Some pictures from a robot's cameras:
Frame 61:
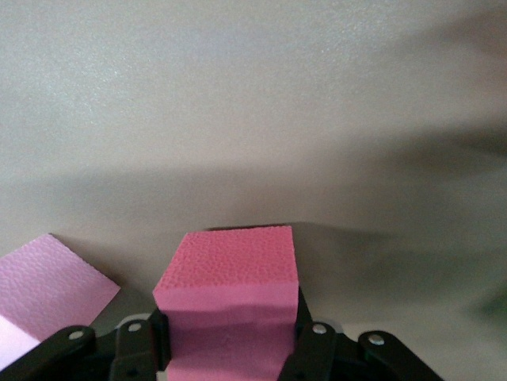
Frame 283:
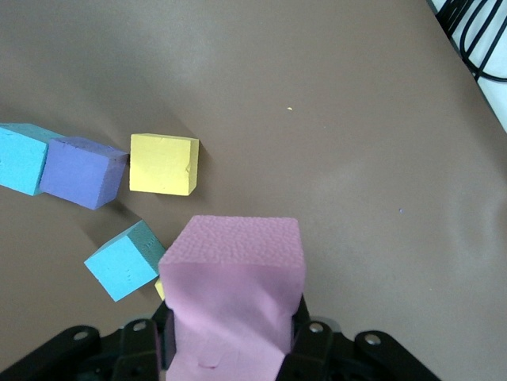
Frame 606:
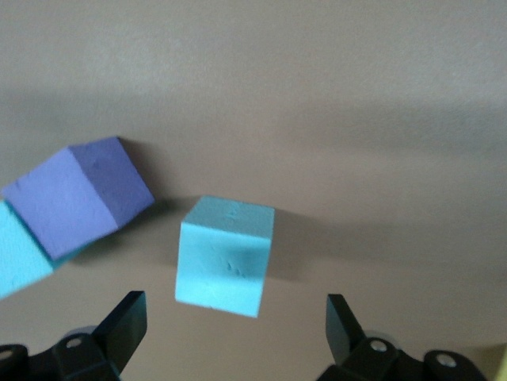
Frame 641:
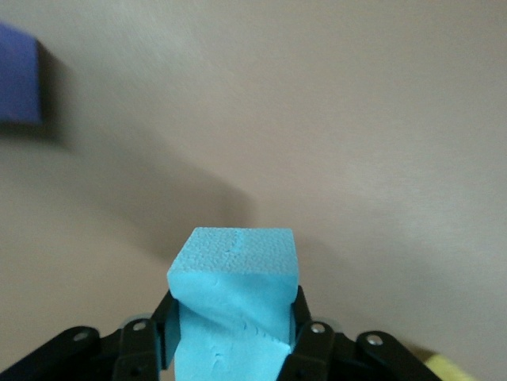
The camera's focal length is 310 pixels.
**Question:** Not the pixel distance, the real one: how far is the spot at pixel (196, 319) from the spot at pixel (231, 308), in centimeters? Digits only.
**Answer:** 1.7

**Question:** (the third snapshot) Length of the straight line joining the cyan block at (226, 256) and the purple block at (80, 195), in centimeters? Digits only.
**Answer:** 10.1

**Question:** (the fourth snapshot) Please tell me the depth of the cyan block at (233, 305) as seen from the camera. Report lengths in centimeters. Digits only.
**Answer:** 13.4

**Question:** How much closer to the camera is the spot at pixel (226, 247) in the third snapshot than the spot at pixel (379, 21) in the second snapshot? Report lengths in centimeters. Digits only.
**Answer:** 15.7

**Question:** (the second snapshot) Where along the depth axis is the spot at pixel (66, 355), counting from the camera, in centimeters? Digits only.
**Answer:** 9.6

